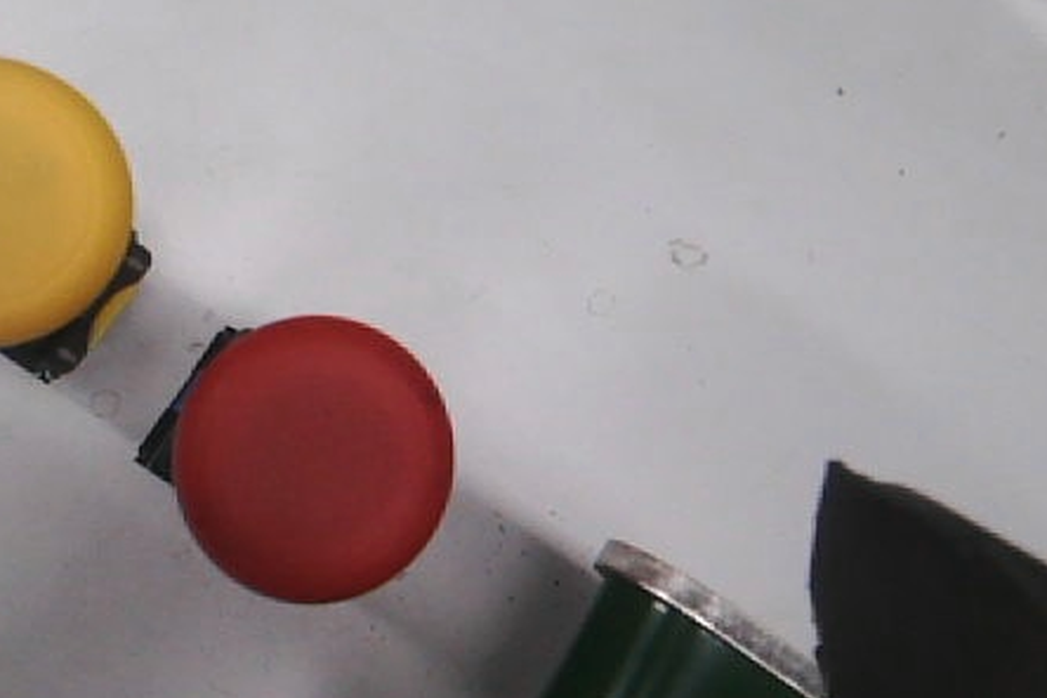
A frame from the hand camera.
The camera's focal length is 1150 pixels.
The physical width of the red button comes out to 4 centimetres.
